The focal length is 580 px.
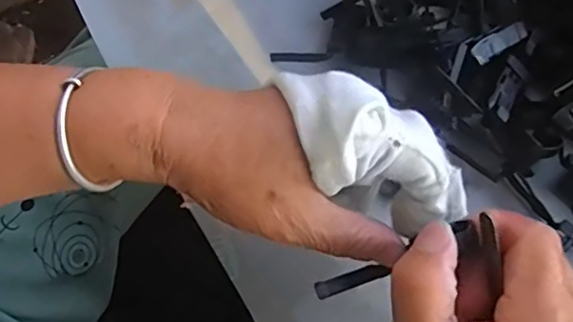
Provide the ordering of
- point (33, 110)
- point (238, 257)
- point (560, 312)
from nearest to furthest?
point (560, 312) → point (33, 110) → point (238, 257)

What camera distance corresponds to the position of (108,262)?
0.431m

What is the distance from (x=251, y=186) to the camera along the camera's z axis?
0.232m

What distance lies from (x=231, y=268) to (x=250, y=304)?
22 mm

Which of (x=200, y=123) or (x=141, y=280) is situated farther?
(x=141, y=280)

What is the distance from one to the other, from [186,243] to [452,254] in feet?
0.966

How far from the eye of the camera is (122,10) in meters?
0.388

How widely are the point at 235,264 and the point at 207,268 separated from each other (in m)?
0.153

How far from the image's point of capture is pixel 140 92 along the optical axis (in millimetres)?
246

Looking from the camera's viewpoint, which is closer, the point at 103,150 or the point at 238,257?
the point at 103,150

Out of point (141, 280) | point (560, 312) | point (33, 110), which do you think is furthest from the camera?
point (141, 280)

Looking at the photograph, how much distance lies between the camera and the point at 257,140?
230 mm

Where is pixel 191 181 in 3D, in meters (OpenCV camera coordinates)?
(-0.040, 0.008, 0.238)

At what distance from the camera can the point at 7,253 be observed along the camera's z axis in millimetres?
388

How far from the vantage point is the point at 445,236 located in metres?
0.235

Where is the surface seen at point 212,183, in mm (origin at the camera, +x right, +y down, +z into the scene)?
(-31, 9, 235)

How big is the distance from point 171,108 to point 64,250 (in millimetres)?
216

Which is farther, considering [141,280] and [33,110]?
[141,280]

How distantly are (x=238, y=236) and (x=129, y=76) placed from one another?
4.98 inches

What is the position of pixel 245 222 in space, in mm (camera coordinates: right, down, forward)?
(-18, 25, 244)

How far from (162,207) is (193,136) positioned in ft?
0.851

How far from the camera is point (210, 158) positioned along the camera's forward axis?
233 millimetres

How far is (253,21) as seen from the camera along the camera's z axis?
0.374 m
